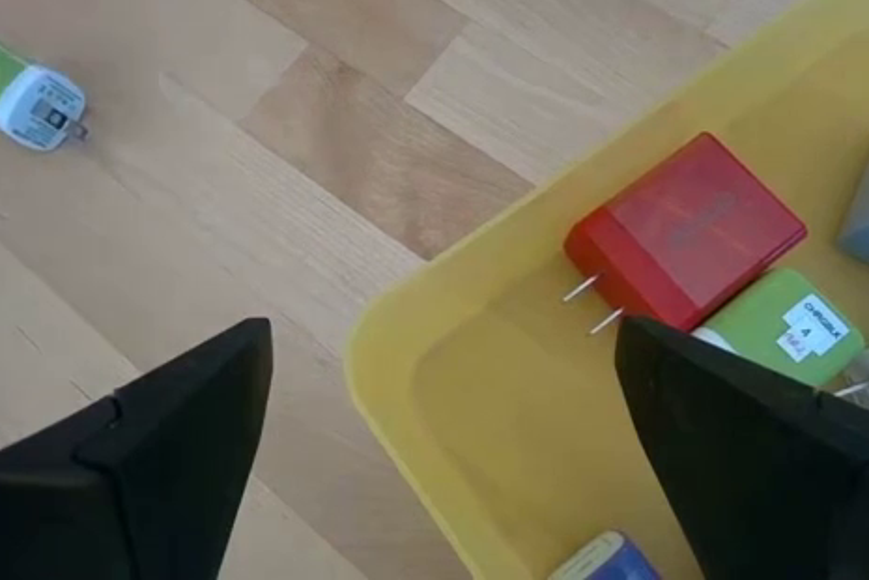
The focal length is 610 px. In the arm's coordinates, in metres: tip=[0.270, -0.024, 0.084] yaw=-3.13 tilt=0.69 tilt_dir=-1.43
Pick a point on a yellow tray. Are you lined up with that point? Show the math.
Yellow tray: at (483, 382)
Where the gripper would land if lowered straight down: (463, 392)
Error right in the image ≈ 0.006 m
Error up in the image ≈ 0.004 m
Image right, in the arm's axes = (cos(yaw), sin(yaw)) = (cos(-3.13), sin(-3.13)) = (-1.000, -0.012)
Image up, in the arm's axes = (-sin(yaw), cos(yaw)) = (0.012, -1.000)
Move = error right × image right + error up × image up = 0.006 × (-1.000, -0.012) + 0.004 × (0.012, -1.000) = (-0.006, -0.004) m
Target = tip + move = (0.270, -0.024) + (-0.006, -0.004) = (0.264, -0.028) m
Distance to move = √((-0.006)² + (-0.004)²) = 0.007 m
Lined up (within 0.02 m)? 0.007 < 0.02, so yes
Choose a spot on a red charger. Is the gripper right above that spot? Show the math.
Red charger: at (679, 242)
Where the gripper would land if lowered straight down: (463, 392)
Error right in the image ≈ 0.066 m
Error up in the image ≈ 0.041 m
Image right, in the arm's axes = (cos(yaw), sin(yaw)) = (cos(-3.13), sin(-3.13)) = (-1.000, -0.012)
Image up, in the arm's axes = (-sin(yaw), cos(yaw)) = (0.012, -1.000)
Move = error right × image right + error up × image up = 0.066 × (-1.000, -0.012) + 0.041 × (0.012, -1.000) = (-0.066, -0.042) m
Target = tip + move = (0.270, -0.024) + (-0.066, -0.042) = (0.204, -0.066) m
Distance to move = √((-0.066)² + (-0.042)²) = 0.078 m
Lined up (within 0.02 m)? 0.078 ≥ 0.02, so no
